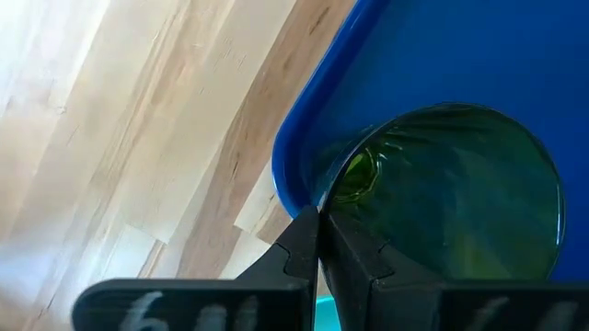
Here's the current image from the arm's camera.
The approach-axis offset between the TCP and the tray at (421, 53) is 0.171 m.
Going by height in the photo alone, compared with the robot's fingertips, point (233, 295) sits lower.
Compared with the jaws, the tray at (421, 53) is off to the right.
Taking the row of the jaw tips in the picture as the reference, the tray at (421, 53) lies above it.
